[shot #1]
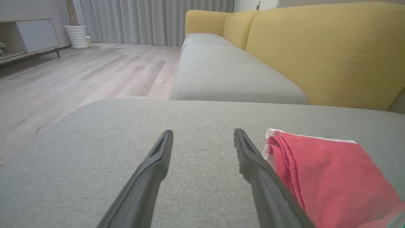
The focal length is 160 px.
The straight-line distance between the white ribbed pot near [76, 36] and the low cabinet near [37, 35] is 97.0 cm.
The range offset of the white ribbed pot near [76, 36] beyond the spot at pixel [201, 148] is 227.8 cm.
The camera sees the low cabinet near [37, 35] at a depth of 168.4 cm.
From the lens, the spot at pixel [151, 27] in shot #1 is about 322.0 cm away.
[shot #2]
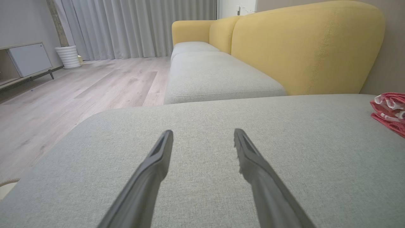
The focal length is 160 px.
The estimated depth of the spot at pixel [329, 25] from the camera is 54.5 cm.
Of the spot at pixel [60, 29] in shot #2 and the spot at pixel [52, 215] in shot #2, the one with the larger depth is the spot at pixel [60, 29] in shot #2.
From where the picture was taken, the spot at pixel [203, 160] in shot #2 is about 26.5 cm away.
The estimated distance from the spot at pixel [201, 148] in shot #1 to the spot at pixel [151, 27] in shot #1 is 374.4 cm.
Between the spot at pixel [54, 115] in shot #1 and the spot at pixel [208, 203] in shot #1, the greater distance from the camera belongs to the spot at pixel [54, 115] in shot #1.
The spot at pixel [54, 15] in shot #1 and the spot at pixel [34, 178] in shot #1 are 335.5 cm apart.
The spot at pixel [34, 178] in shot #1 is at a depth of 20.0 cm.
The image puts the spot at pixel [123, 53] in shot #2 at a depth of 340.5 cm.
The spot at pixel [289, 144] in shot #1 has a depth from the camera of 19.2 cm.
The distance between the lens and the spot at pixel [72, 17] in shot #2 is 293.9 cm.
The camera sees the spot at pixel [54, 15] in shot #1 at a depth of 222.9 cm.
